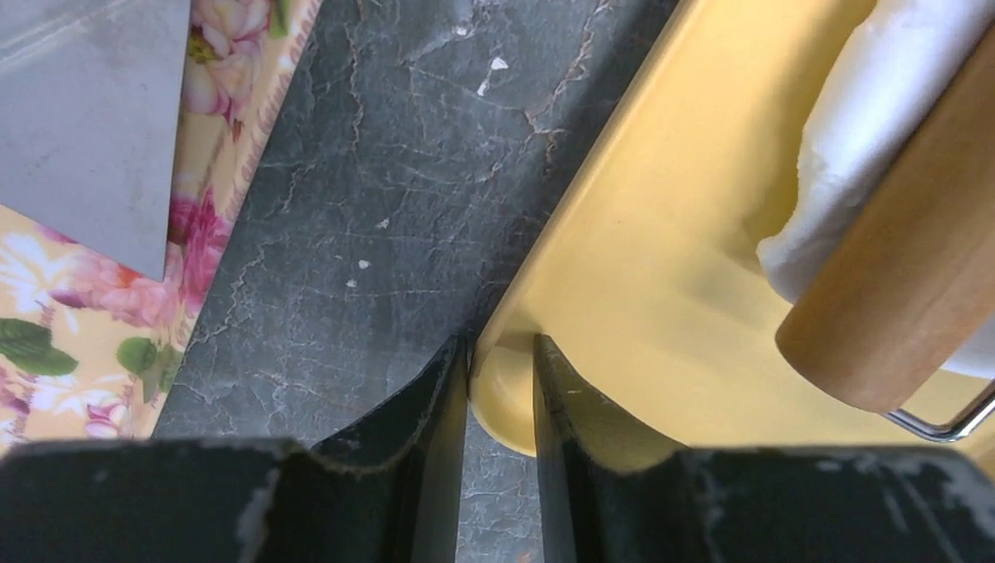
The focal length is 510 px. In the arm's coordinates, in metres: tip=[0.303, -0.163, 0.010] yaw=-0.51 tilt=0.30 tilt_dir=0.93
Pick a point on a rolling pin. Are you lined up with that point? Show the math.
Rolling pin: at (897, 302)
Spot straight below the gripper: (498, 346)
Error right in the image ≈ 0.080 m
Error up in the image ≈ 0.039 m
Image right, in the arm's axes = (cos(yaw), sin(yaw)) = (cos(-0.51), sin(-0.51)) = (0.873, -0.488)
Image up, in the arm's axes = (-sin(yaw), cos(yaw)) = (0.488, 0.873)
Move = error right · image right + error up · image up = 0.080 · (0.873, -0.488) + 0.039 · (0.488, 0.873) = (0.089, -0.005) m
Goal = tip + move = (0.303, -0.163) + (0.089, -0.005) = (0.392, -0.168) m
Distance to move = √(0.089² + (-0.005)²) = 0.089 m
Lined up (within 0.02 m)? 0.089 ≥ 0.02, so no
